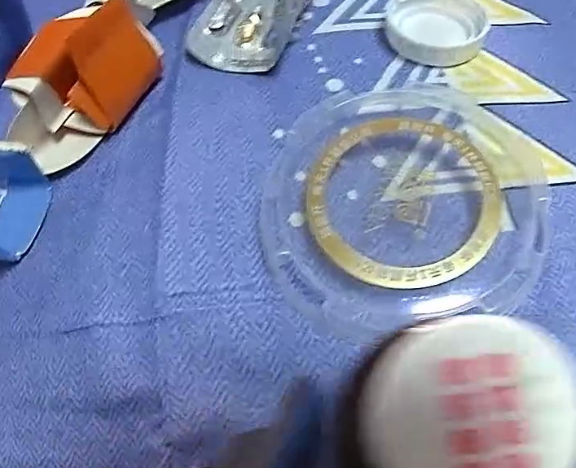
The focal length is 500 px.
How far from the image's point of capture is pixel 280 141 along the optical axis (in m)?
0.168

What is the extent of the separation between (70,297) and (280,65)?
11.2 cm

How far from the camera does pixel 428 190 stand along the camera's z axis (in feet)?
0.499

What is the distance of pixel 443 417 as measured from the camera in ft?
0.229

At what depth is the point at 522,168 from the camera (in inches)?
5.95

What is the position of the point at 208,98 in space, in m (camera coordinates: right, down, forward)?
(-0.031, -0.050, 0.181)

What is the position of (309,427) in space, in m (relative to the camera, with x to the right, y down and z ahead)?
(0.003, 0.042, 0.104)

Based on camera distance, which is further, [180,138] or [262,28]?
[262,28]

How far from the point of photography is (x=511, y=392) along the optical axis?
6.9 cm

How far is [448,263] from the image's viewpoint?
13.9 centimetres

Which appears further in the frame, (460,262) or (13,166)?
(13,166)

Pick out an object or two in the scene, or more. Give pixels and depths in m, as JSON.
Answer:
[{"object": "white-capped bottle", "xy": [475, 430], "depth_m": 0.068}]

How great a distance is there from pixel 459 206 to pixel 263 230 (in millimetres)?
61

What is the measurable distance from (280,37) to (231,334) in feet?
0.362

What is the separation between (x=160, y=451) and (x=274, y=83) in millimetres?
130

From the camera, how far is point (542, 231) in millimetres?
140

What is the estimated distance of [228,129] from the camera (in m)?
0.173
